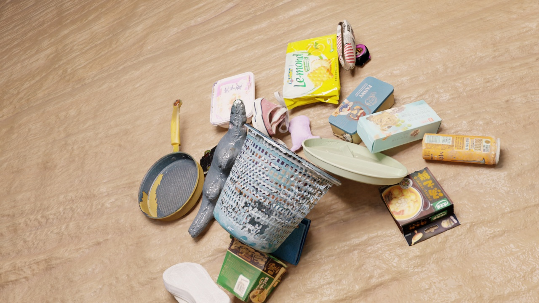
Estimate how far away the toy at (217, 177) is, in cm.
95.0
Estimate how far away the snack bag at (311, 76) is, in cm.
108.8
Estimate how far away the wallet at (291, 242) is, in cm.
86.6
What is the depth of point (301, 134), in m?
0.99
